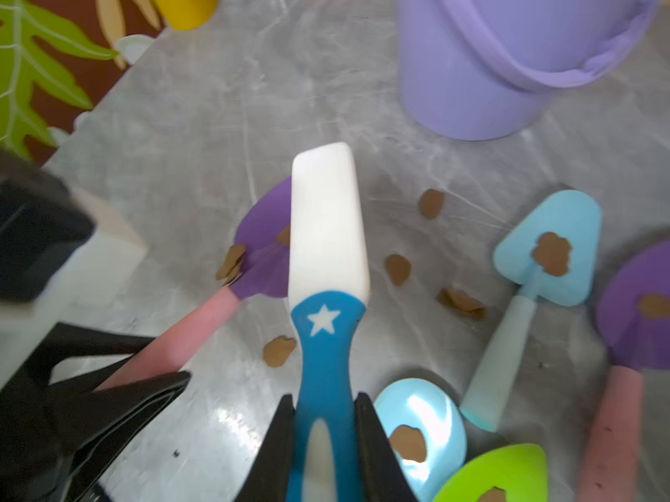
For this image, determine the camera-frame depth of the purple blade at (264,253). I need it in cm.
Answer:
Approx. 19.4 cm
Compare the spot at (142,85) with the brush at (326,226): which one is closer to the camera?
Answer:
The brush at (326,226)
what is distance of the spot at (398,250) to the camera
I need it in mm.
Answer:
Approx. 279 mm
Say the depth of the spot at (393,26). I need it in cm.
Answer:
Approx. 37.1 cm
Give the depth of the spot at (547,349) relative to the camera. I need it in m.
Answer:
Approx. 0.242 m
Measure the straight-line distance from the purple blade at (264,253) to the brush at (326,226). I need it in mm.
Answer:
Approx. 83 mm
